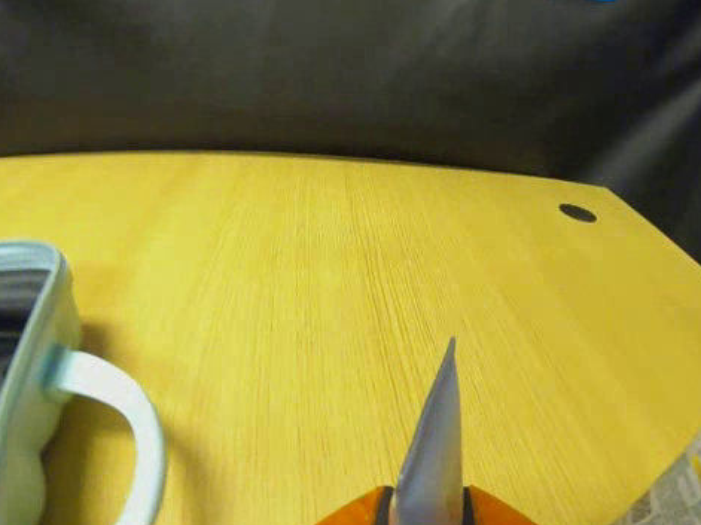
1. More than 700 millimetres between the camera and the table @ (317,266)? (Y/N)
N
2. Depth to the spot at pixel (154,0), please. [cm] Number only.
49.8
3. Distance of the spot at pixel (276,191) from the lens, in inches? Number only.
21.6
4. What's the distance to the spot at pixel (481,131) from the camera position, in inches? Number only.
26.3
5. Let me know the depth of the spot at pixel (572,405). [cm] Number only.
28.3
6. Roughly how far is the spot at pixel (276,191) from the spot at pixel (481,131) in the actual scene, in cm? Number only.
32.8
